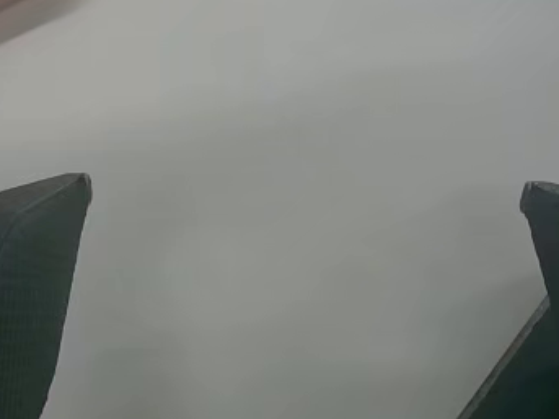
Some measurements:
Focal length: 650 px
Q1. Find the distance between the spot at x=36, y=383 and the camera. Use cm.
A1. 7.9

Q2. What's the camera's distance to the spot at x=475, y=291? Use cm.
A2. 10.9

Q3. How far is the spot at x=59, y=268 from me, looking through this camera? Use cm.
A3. 8.7

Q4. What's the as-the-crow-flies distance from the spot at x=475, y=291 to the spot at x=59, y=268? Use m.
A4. 0.066

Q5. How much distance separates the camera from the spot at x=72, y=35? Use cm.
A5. 15.4

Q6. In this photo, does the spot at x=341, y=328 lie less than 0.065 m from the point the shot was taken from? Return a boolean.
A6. false

